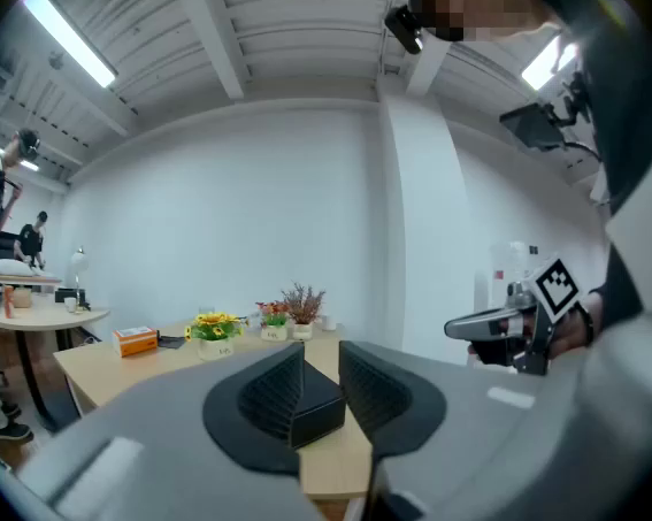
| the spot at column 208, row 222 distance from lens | 4 feet |
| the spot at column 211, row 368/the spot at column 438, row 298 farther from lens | the spot at column 438, row 298 |
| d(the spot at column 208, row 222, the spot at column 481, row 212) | 8 feet |
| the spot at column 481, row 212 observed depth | 5 feet |
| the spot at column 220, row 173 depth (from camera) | 4 feet |
